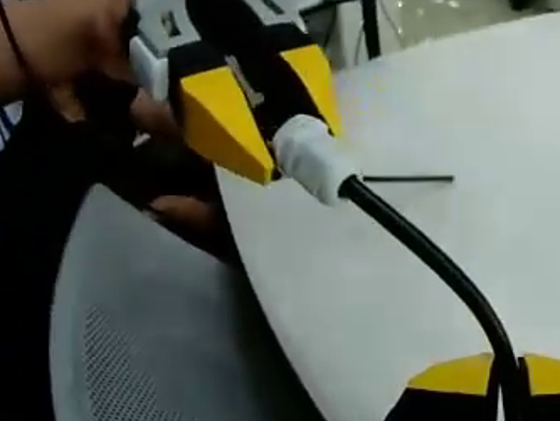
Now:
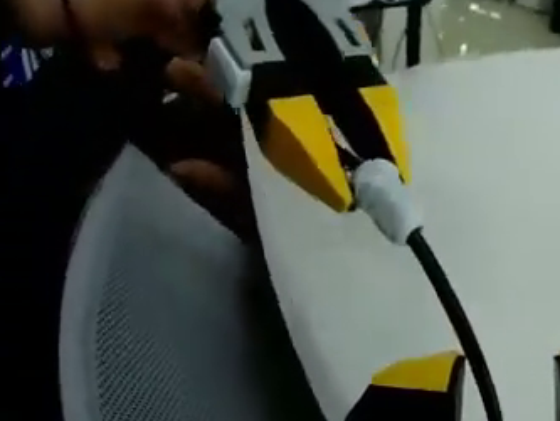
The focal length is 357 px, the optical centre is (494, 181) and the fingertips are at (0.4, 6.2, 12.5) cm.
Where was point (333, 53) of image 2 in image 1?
[253, 24]
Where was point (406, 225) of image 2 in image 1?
[335, 177]
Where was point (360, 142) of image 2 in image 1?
[282, 105]
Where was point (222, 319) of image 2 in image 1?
[217, 348]
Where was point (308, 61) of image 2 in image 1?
[225, 36]
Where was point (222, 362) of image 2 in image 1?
[223, 391]
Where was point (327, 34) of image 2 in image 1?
[248, 9]
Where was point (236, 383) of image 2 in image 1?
[239, 409]
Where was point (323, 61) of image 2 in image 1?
[242, 33]
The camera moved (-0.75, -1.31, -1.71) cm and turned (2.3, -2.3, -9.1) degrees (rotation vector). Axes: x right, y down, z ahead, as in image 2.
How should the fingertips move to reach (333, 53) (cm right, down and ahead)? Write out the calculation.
Match in image 1: (253, 24)
Lens distortion: too large to triangulate
Estimated depth ≈ 14.3 cm
Right of the camera ≈ -7.3 cm
Down from the camera ≈ -5.9 cm
Offset = (right, down, depth) − fingertips = (-7.3, -5.9, 14.3) − (0.4, 6.2, 12.5) = (-7.7, -12.1, 1.8) cm
Between the fingers? no
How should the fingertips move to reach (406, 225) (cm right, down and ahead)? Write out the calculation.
Match in image 1: (335, 177)
Lens distortion: too large to triangulate
Estimated depth ≈ 12.1 cm
Right of the camera = (x − centre x) × depth ÷ focal length = (406 − 494) × 12.1 ÷ 357 = -3.0 cm
Down from the camera = (y − centre y) × depth ÷ focal length = (225 − 181) × 12.1 ÷ 357 = 1.5 cm
Offset = (right, down, depth) − fingertips = (-3.0, 1.5, 12.1) − (0.4, 6.2, 12.5) = (-3.4, -4.7, -0.4) cm
Between the fingers? no
